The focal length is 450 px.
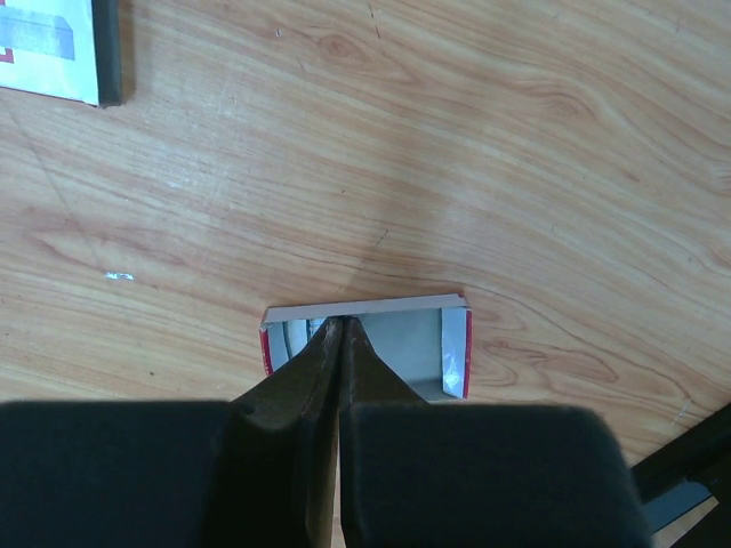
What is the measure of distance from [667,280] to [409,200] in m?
0.09

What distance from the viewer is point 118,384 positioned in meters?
0.17

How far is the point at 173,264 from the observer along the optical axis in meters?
0.14

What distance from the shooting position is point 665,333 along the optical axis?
156 millimetres

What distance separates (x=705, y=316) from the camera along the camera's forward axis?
0.15m

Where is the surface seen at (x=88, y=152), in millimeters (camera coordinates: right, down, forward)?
(-80, -35, 128)

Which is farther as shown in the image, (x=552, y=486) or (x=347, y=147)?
(x=347, y=147)

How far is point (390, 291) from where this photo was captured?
0.15m

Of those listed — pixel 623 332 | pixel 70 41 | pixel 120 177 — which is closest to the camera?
pixel 70 41

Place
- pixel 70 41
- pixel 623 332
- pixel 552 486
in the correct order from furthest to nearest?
pixel 623 332, pixel 70 41, pixel 552 486

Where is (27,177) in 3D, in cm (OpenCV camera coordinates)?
(-10.0, -2.8, 13.2)

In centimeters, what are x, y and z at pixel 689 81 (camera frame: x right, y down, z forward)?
(8.9, -5.1, 11.9)

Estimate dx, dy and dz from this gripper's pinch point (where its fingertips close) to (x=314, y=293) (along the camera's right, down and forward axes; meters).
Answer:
(-0.009, -0.012, 0.000)

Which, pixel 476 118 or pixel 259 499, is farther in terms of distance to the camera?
pixel 476 118

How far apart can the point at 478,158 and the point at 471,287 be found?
0.04 metres

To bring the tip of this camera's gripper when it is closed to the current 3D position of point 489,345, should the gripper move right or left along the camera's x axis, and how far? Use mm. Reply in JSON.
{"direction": "right", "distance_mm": 52}

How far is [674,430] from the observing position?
0.579 feet

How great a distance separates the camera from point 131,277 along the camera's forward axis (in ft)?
0.48

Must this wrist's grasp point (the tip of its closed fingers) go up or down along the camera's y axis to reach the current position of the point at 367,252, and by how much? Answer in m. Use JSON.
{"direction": "up", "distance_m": 0.025}

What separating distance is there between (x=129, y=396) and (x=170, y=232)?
7.4 centimetres

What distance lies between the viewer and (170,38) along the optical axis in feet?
0.38

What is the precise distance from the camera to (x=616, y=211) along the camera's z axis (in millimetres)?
136

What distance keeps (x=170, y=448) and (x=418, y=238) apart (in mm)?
115

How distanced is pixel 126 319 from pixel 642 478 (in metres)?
0.21

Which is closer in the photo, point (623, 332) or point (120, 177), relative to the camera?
point (120, 177)

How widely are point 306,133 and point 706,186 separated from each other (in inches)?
4.73

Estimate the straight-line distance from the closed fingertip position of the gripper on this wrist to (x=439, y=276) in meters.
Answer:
0.04
